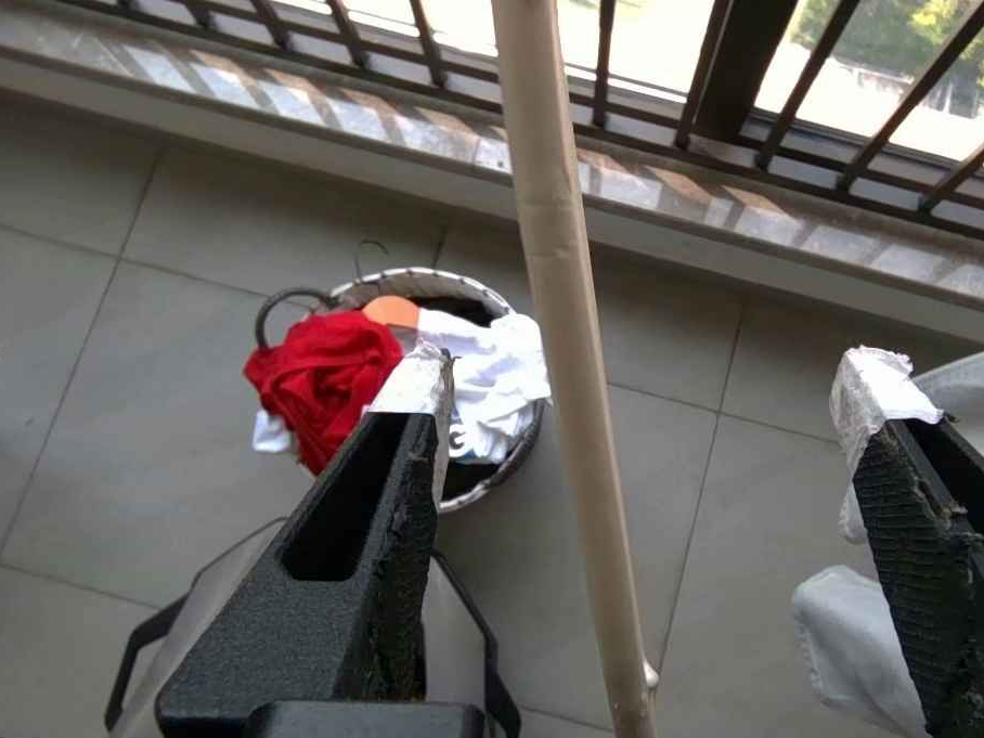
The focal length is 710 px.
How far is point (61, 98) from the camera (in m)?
1.29
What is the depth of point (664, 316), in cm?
133.0
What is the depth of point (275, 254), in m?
1.35
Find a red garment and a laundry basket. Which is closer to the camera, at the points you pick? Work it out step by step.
Red garment: pixel (319, 375), depth: about 91.0 cm
Laundry basket: pixel (435, 288), depth: about 103.5 cm
Comparison: 91.0 < 103.5
Closer: red garment
